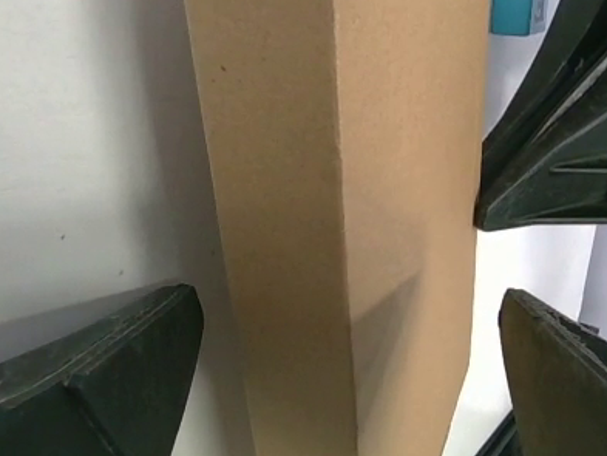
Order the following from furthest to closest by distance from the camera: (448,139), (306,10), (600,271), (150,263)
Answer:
(600,271) → (448,139) → (150,263) → (306,10)

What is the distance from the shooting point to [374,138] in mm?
115

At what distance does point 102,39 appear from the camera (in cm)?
12.4

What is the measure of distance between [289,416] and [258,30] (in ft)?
0.276

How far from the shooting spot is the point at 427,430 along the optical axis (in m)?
0.197

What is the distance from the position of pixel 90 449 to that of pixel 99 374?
0.47 inches

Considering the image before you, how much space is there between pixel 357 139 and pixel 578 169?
0.163 metres

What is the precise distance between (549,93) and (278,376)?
0.566 feet

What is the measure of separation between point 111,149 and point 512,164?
0.522ft

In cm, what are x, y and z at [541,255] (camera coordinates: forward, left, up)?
(47.2, -19.2, -2.2)

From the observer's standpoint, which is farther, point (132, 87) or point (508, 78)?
point (508, 78)

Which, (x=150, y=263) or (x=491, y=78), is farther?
(x=491, y=78)

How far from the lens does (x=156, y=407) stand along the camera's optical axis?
136 mm

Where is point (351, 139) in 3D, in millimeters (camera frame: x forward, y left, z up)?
(105, -8, 15)

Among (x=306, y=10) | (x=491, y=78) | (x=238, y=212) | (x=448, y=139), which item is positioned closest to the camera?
(x=306, y=10)

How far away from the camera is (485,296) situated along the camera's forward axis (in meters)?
0.369

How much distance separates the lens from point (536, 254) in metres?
0.455

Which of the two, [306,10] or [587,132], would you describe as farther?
[587,132]

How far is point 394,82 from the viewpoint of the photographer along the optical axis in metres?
0.121

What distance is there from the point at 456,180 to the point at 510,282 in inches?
9.85

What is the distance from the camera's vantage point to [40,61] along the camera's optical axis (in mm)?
115

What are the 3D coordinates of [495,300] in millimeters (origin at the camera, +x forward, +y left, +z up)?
(388, -126, -48)

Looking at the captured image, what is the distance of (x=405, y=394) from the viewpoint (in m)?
0.166
